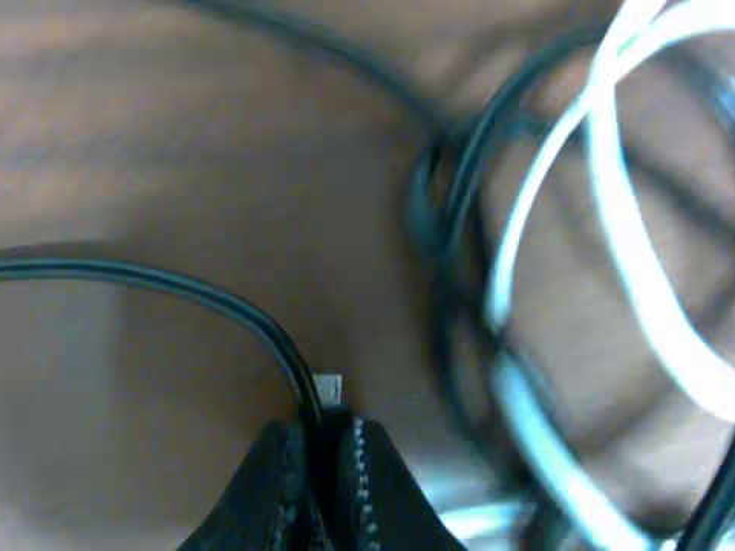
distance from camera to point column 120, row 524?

95 millimetres

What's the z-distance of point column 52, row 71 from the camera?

91 millimetres

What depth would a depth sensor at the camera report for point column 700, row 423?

111 millimetres

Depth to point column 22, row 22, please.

90 millimetres

